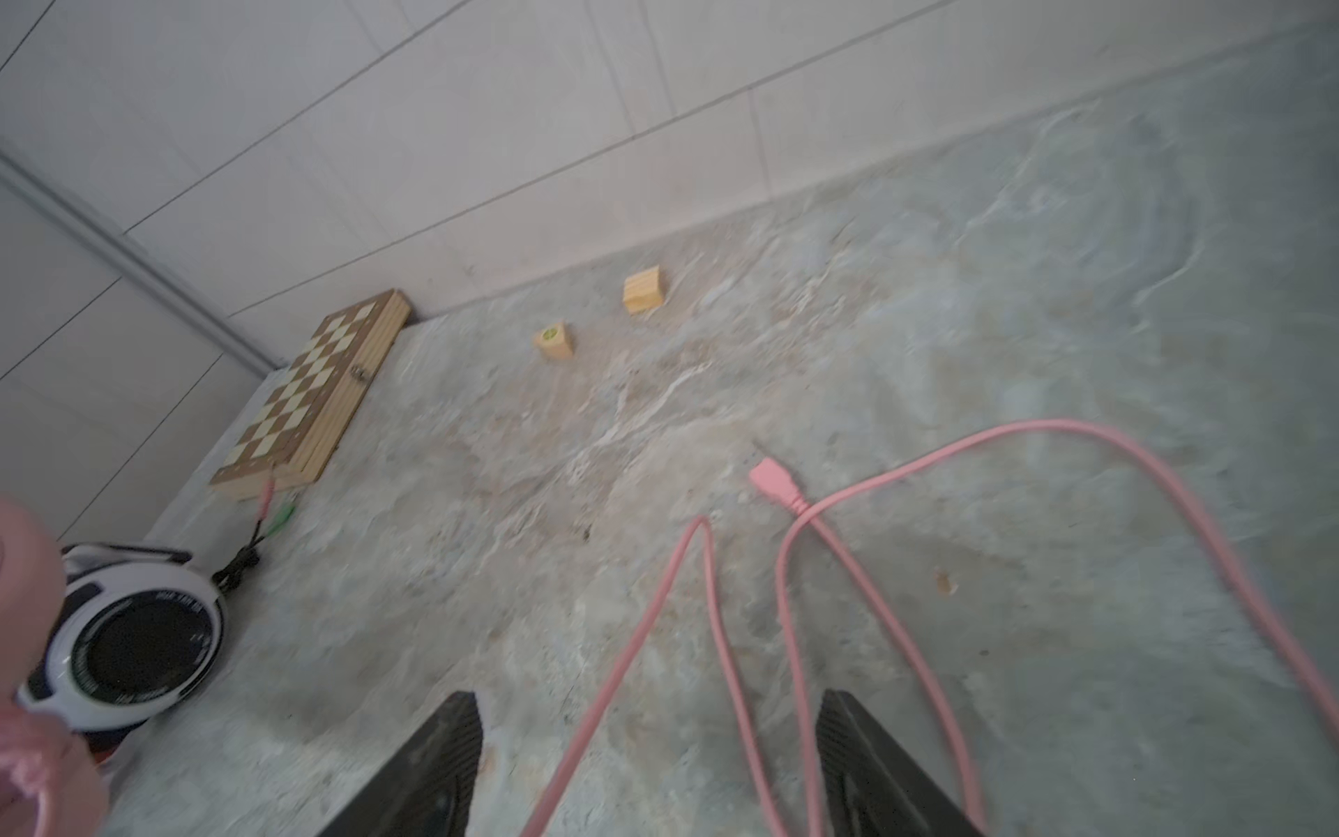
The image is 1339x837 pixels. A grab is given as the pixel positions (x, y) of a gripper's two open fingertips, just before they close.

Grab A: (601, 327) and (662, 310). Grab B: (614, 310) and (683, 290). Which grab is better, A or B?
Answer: B

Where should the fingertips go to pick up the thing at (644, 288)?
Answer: [[619, 305], [677, 284]]

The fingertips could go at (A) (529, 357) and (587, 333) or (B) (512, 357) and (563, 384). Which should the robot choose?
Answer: A

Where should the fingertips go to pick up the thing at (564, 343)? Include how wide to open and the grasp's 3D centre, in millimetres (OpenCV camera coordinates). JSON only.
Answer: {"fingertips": [[525, 357], [591, 337]], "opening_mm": 64, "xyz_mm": [-74, -80, 393]}

